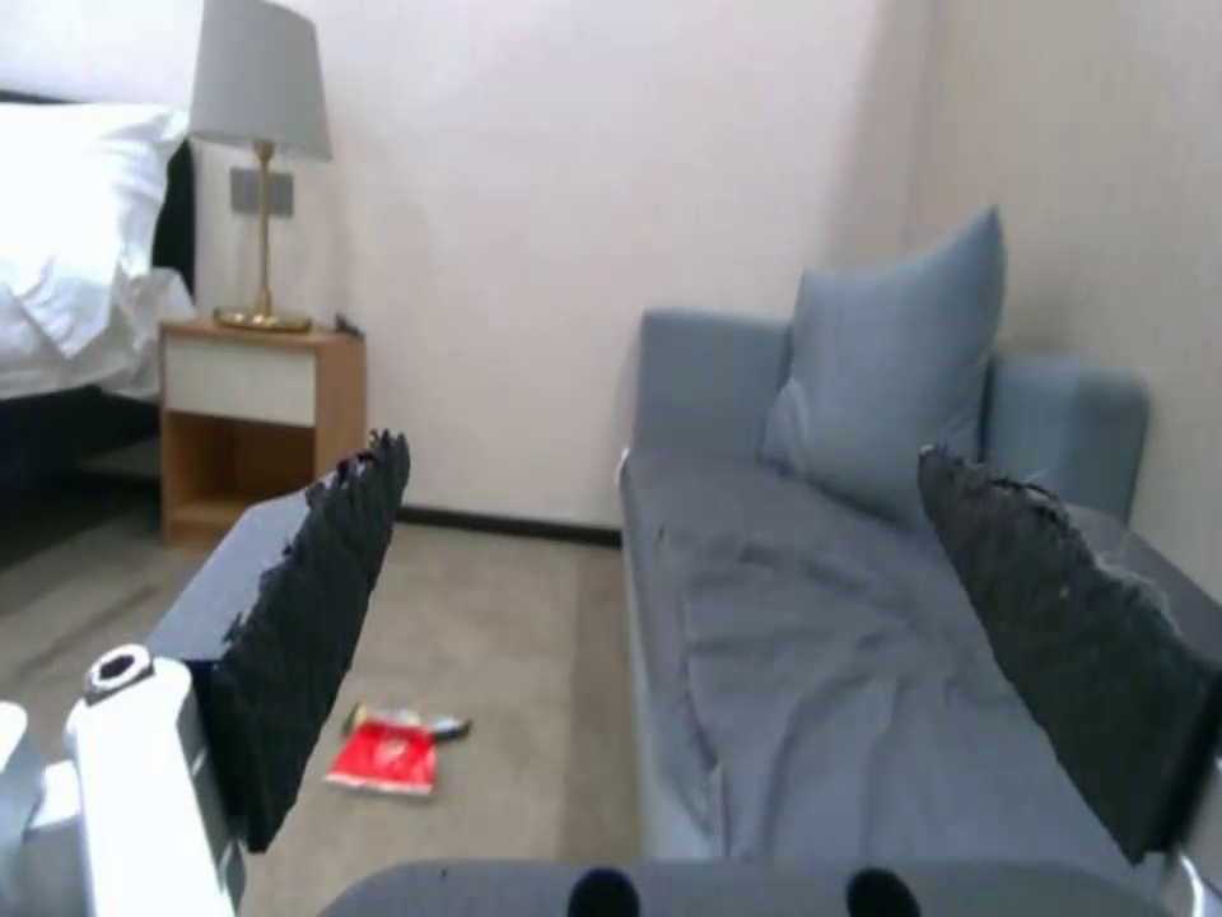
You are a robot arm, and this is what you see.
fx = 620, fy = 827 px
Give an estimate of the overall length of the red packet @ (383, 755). around 15.2 cm
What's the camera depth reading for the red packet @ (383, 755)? Approximately 97.8 cm.
